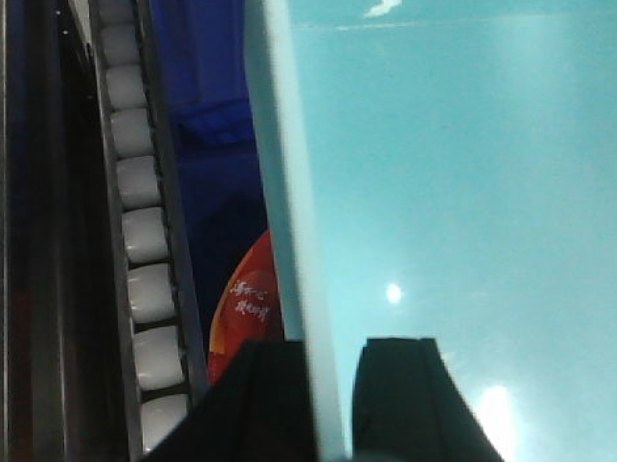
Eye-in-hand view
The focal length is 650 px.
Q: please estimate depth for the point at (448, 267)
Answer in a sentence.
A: Seen from the camera, the point at (448, 267) lies at a depth of 8.3 inches.
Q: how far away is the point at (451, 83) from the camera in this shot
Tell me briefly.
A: The point at (451, 83) sits 8.8 inches from the camera.
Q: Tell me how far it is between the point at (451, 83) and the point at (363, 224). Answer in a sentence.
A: Between the point at (451, 83) and the point at (363, 224), the distance is 2.4 inches.
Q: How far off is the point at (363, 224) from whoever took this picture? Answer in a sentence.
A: The range from the camera to the point at (363, 224) is 8.4 inches.
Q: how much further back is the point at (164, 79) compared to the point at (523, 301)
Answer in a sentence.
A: Depth-wise, the point at (164, 79) exceeds the point at (523, 301) by 9.0 inches.
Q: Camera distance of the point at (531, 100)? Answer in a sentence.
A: From where the picture was taken, the point at (531, 100) is about 8.9 inches away.
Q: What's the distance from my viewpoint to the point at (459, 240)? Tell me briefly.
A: The point at (459, 240) is at a depth of 8.4 inches.
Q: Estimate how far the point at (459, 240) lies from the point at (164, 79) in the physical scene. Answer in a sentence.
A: In the real scene, the point at (164, 79) and the point at (459, 240) are separated by 11.4 inches, point to point.
